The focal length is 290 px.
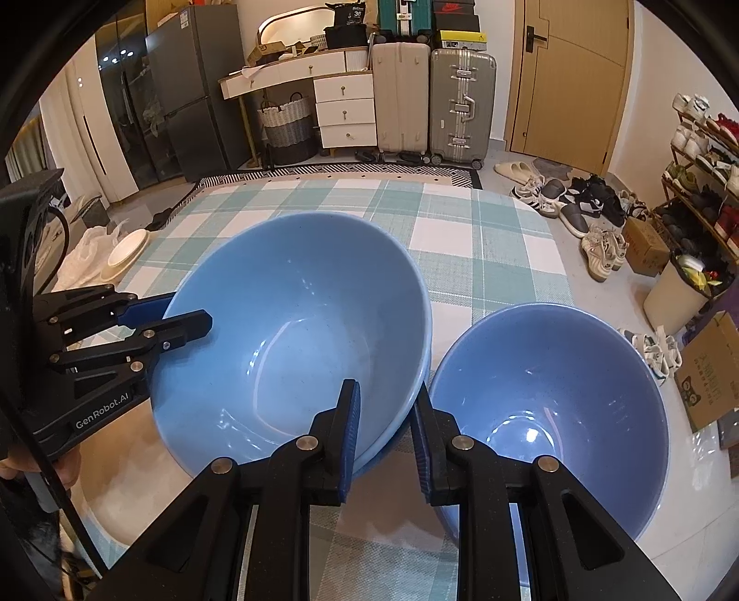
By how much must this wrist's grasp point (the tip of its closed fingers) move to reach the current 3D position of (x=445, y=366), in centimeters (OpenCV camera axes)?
(3.7, -0.8, 3.6)

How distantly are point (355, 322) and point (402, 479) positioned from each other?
0.136 metres

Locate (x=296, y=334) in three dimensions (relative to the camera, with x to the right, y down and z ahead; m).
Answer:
(-0.071, 0.013, 0.228)

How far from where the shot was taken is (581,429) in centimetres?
19.0

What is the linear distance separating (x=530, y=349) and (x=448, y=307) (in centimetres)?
12.6

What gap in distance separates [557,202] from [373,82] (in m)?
1.428

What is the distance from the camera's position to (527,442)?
0.201 metres

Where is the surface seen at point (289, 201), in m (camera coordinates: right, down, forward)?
(-0.176, -0.224, 0.487)

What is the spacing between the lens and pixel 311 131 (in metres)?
1.841

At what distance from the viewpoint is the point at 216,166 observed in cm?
188.6

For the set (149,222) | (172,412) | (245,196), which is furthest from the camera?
(149,222)

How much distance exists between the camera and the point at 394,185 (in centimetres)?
50.0

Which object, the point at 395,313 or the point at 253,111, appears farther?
the point at 253,111

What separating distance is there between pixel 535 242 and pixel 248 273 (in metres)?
0.401

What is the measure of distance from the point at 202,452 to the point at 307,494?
0.117 meters

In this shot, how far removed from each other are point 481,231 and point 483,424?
30.6 centimetres

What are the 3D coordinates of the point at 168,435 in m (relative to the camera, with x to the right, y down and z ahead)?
(-0.124, 0.067, 0.120)

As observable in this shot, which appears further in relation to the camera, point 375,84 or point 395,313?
point 375,84

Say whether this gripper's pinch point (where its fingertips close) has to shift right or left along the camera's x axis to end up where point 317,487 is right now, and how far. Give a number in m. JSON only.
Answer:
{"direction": "left", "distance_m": 0.018}

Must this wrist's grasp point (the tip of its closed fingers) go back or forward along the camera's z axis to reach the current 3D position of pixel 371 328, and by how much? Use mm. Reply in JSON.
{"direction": "forward", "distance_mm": 69}

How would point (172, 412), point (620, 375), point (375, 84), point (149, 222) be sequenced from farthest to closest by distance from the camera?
point (149, 222)
point (375, 84)
point (620, 375)
point (172, 412)

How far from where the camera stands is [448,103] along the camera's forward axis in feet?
4.815

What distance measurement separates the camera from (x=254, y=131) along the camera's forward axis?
186.4 centimetres

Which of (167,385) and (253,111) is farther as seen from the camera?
(253,111)

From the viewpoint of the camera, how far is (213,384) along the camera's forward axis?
0.183 m

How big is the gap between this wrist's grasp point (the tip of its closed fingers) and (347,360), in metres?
0.086

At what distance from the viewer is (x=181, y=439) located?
128 mm
